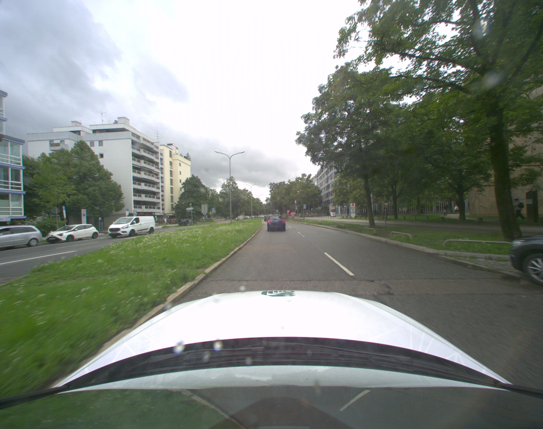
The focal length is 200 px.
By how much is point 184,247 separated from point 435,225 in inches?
678

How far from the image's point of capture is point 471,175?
50.6ft

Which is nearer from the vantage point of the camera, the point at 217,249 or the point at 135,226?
the point at 217,249

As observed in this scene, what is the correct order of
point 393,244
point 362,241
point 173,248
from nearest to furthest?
point 173,248 < point 393,244 < point 362,241

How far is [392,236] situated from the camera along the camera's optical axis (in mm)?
10936

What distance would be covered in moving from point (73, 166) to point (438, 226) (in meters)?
54.4

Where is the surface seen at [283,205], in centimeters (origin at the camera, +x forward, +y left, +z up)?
(5809, -246, 231)

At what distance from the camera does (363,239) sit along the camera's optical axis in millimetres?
11435

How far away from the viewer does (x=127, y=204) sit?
4697cm

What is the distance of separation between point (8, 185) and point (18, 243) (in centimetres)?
1399

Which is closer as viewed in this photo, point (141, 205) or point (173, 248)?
point (173, 248)

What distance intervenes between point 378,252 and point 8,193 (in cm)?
3522

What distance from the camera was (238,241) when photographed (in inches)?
395

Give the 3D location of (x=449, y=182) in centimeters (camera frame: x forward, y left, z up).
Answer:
(1673, -1431, 254)

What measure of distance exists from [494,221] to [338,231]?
11.6 metres

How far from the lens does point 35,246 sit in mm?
14802

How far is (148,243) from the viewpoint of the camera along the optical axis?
958 centimetres

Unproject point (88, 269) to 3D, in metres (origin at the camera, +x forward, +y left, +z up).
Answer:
(5.56, 5.11, -1.51)

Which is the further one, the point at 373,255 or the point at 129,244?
the point at 129,244

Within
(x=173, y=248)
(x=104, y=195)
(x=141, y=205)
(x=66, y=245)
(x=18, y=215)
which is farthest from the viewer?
(x=141, y=205)

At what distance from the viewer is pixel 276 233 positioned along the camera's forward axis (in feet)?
53.8

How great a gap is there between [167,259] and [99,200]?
4455cm

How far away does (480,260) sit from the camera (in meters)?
6.02
